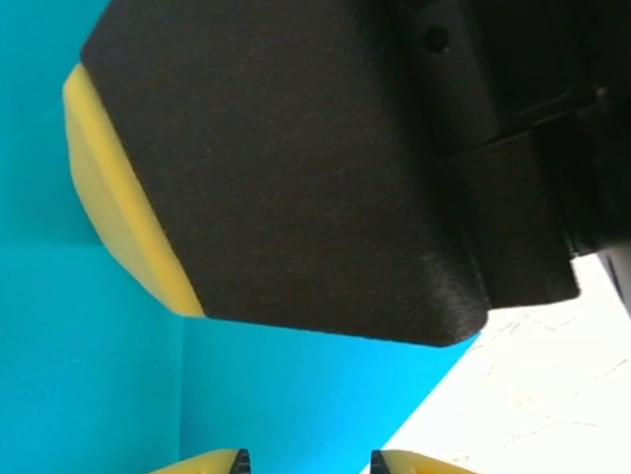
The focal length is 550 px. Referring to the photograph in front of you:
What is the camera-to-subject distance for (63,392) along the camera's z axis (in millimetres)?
97

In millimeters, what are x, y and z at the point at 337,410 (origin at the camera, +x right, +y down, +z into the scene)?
(5, 42, 129)

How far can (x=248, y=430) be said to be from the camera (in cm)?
11.7

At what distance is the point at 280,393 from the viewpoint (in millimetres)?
121

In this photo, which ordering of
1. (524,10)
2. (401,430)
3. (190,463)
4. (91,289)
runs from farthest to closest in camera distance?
(401,430) > (91,289) > (190,463) > (524,10)

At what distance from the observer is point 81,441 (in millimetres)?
98

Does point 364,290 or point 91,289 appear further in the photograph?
point 91,289

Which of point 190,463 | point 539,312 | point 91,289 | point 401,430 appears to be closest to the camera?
point 190,463

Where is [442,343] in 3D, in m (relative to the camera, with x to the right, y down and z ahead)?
(0.014, 0.012, 0.062)

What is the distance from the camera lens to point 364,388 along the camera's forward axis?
134 millimetres

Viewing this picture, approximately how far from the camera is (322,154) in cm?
5.8

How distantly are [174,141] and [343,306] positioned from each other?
2.7 cm

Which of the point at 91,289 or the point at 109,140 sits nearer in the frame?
the point at 109,140

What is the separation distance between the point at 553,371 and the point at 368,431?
0.078m

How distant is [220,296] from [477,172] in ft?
0.113

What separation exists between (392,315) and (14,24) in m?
0.085

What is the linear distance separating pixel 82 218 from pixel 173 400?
0.131 ft

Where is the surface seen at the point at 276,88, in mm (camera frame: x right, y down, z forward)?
(-4, -15, 57)

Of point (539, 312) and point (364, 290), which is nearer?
point (364, 290)

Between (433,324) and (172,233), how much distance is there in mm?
34

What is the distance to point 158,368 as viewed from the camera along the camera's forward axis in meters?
0.107

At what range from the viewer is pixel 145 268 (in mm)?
75

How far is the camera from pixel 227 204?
2.53 inches
